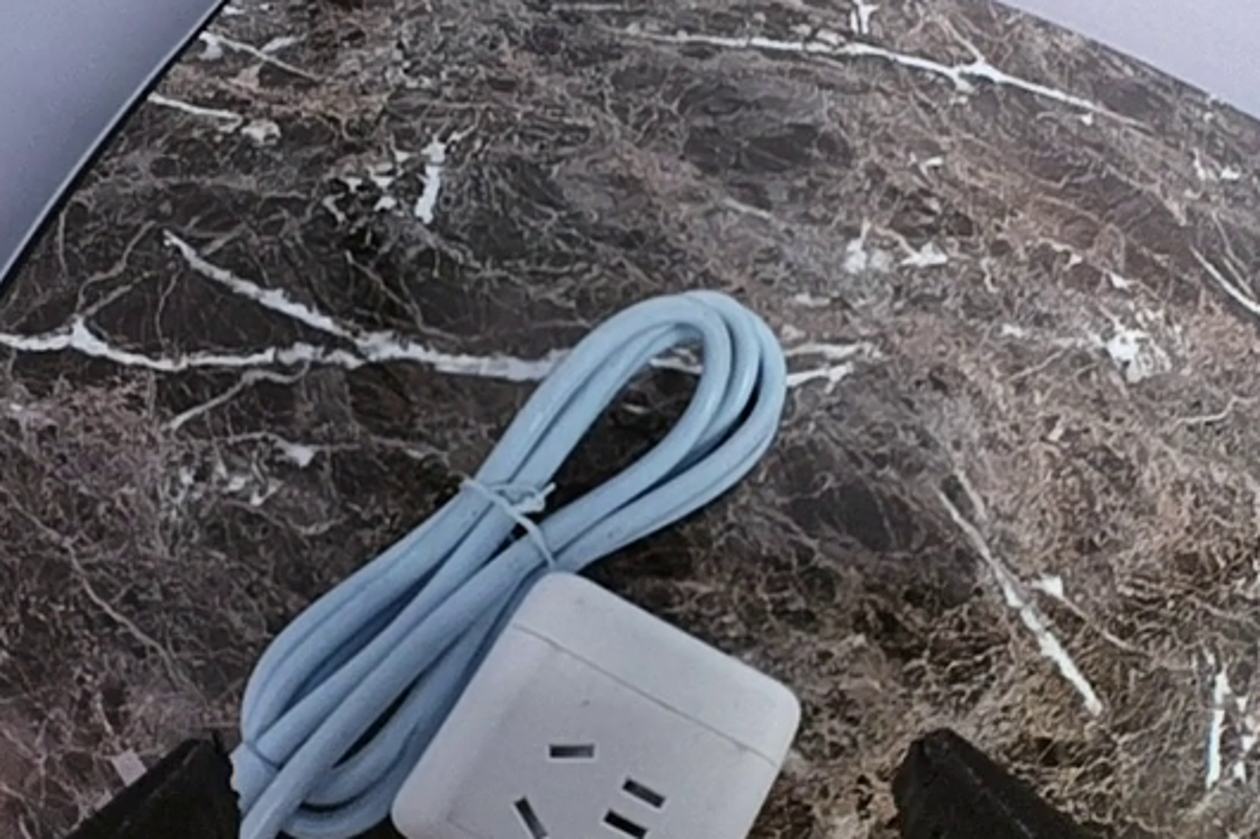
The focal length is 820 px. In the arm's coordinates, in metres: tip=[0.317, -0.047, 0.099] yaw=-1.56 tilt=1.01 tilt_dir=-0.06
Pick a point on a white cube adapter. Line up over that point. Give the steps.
White cube adapter: at (597, 773)
Going straight down, the gripper lands at: (555, 806)
Gap right in the picture ≈ 0.007 m
Gap up in the picture ≈ 0.006 m
Picture right, in the arm's axes = (cos(yaw), sin(yaw)) = (cos(-1.56), sin(-1.56)) = (0.011, -1.000)
Picture up, in the arm's axes = (-sin(yaw), cos(yaw)) = (1.000, 0.011)
Move = gap right × picture right + gap up × picture up = 0.007 × (0.011, -1.000) + 0.006 × (1.000, 0.011) = (0.006, -0.007) m
Goal = tip + move = (0.317, -0.047) + (0.006, -0.007) = (0.323, -0.054) m
Distance to move = √(0.006² + (-0.007)²) = 0.009 m
Already lined up (within 0.02 m)? 0.009 < 0.02, so yes
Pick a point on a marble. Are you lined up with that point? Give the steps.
Marble: at (493, 115)
Going straight down, the gripper lands at: (555, 806)
Gap right in the picture ≈ -0.017 m
Gap up in the picture ≈ 0.233 m
Picture right, in the arm's axes = (cos(yaw), sin(yaw)) = (cos(-1.56), sin(-1.56)) = (0.011, -1.000)
Picture up, in the arm's axes = (-sin(yaw), cos(yaw)) = (1.000, 0.011)
Move = gap right × picture right + gap up × picture up = -0.017 × (0.011, -1.000) + 0.233 × (1.000, 0.011) = (0.233, 0.020) m
Goal = tip + move = (0.317, -0.047) + (0.233, 0.020) = (0.550, -0.027) m
Distance to move = √(0.233² + 0.020²) = 0.234 m
Lined up (within 0.02 m)? 0.234 ≥ 0.02, so no
